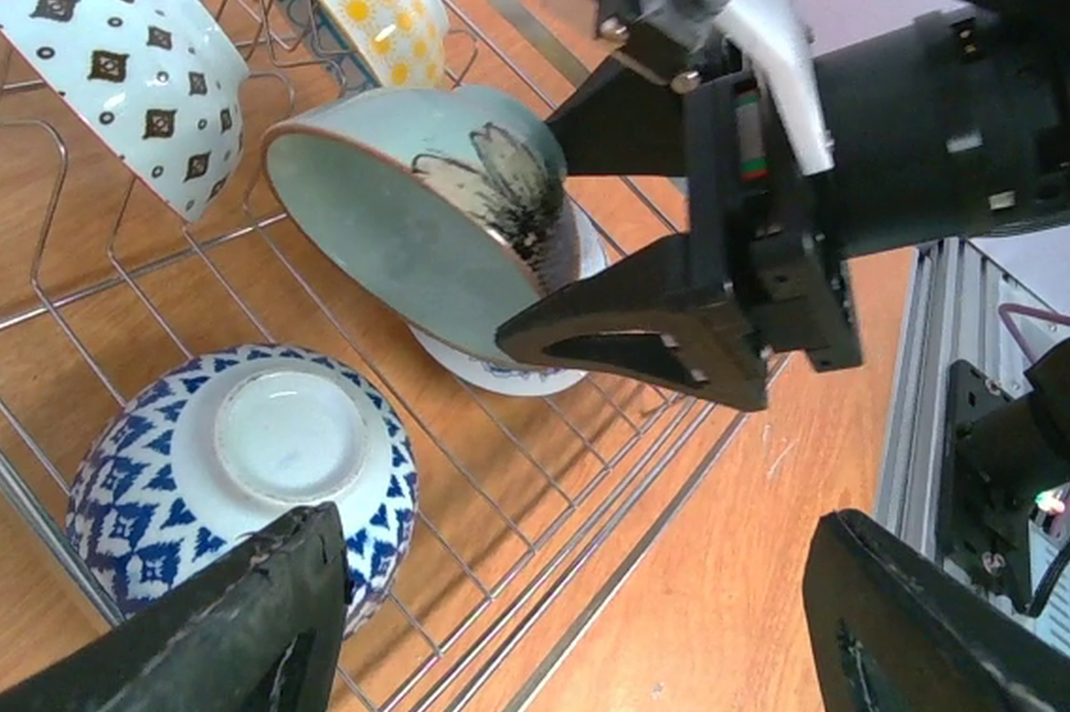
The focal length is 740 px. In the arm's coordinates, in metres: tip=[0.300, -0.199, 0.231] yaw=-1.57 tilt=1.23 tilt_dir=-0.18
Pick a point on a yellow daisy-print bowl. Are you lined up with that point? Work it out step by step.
Yellow daisy-print bowl: at (370, 12)
Going straight down, the gripper lands: below the picture
Gap right in the picture ≈ -0.054 m
Gap up in the picture ≈ 0.266 m
Picture right, in the arm's axes = (cos(yaw), sin(yaw)) = (cos(-1.57), sin(-1.57)) = (0.001, -1.000)
Picture up, in the arm's axes = (-sin(yaw), cos(yaw)) = (1.000, 0.001)
Move = gap right × picture right + gap up × picture up = -0.054 × (0.001, -1.000) + 0.266 × (1.000, 0.001) = (0.266, 0.054) m
New position = tip + move = (0.300, -0.199) + (0.266, 0.054) = (0.566, -0.145) m
Distance to move = √(0.266² + 0.054²) = 0.271 m
Lined up (within 0.02 m)? 0.271 ≥ 0.02, so no
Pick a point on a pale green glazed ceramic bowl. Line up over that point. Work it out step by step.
Pale green glazed ceramic bowl: at (377, 204)
Going straight down, the gripper lands: below the picture
Gap right in the picture ≈ -0.027 m
Gap up in the picture ≈ 0.170 m
Picture right, in the arm's axes = (cos(yaw), sin(yaw)) = (cos(-1.57), sin(-1.57)) = (0.001, -1.000)
Picture up, in the arm's axes = (-sin(yaw), cos(yaw)) = (1.000, 0.001)
Move = gap right × picture right + gap up × picture up = -0.027 × (0.001, -1.000) + 0.170 × (1.000, 0.001) = (0.170, 0.027) m
New position = tip + move = (0.300, -0.199) + (0.170, 0.027) = (0.470, -0.172) m
Distance to move = √(0.170² + 0.027²) = 0.172 m
Lined up before the move (within 0.02 m)? 0.172 ≥ 0.02, so no
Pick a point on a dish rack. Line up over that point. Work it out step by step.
Dish rack: at (106, 292)
Going straight down, the gripper lands: below the picture
Gap right in the picture ≈ -0.119 m
Gap up in the picture ≈ 0.168 m
Picture right, in the arm's axes = (cos(yaw), sin(yaw)) = (cos(-1.57), sin(-1.57)) = (0.001, -1.000)
Picture up, in the arm's axes = (-sin(yaw), cos(yaw)) = (1.000, 0.001)
Move = gap right × picture right + gap up × picture up = -0.119 × (0.001, -1.000) + 0.168 × (1.000, 0.001) = (0.168, 0.119) m
New position = tip + move = (0.300, -0.199) + (0.168, 0.119) = (0.468, -0.080) m
Distance to move = √(0.168² + 0.119²) = 0.206 m
Lined up before the move (within 0.02 m)? 0.206 ≥ 0.02, so no
